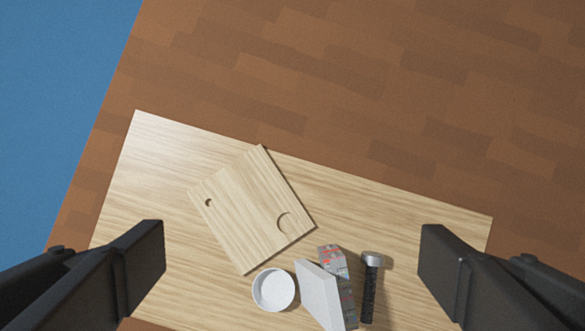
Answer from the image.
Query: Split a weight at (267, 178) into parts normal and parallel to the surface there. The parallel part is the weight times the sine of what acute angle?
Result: about 0 deg
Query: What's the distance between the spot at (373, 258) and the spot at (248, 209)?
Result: about 21 centimetres
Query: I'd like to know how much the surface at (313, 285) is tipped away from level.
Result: about 75 deg
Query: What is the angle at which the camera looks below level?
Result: about 86 deg
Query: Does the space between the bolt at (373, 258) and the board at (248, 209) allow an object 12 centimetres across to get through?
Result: no
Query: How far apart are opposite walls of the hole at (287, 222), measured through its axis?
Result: about 4 centimetres
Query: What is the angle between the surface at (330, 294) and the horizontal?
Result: about 15 deg
